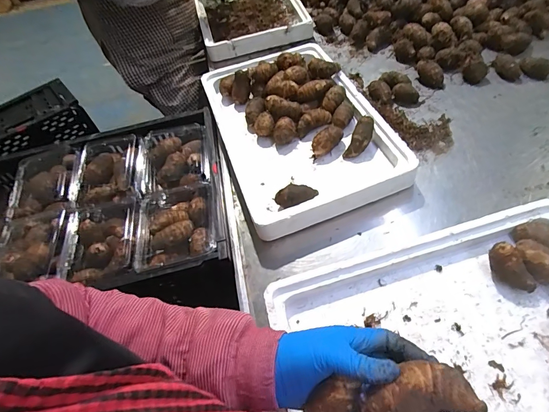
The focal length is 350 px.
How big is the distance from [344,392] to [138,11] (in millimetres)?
1007

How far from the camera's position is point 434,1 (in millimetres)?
856

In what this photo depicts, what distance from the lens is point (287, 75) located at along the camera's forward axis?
740mm

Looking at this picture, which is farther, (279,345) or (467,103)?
(467,103)

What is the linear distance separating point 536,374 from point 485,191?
29.3 cm

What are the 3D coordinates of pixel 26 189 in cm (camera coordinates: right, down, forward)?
(-52.8, -4.0, 79.8)

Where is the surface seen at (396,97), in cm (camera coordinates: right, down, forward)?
(27.4, -24.3, 75.7)

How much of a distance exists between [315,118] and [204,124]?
0.850 ft

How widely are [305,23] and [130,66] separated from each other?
523 millimetres

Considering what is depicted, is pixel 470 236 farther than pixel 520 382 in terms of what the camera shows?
Yes

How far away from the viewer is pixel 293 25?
0.94 metres

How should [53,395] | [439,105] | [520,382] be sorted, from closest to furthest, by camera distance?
[53,395], [520,382], [439,105]

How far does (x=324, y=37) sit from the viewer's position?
3.196 ft

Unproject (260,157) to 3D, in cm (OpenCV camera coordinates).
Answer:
(-2.5, -9.8, 70.0)

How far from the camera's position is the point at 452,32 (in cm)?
79.4

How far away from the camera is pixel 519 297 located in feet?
1.56

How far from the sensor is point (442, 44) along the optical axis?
79.4cm

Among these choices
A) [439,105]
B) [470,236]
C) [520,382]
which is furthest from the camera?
[439,105]

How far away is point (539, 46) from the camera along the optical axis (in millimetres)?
810

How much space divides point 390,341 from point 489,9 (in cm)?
96.0

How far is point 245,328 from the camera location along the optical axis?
0.34m

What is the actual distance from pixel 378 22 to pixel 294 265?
2.324ft

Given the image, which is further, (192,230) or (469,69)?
(469,69)
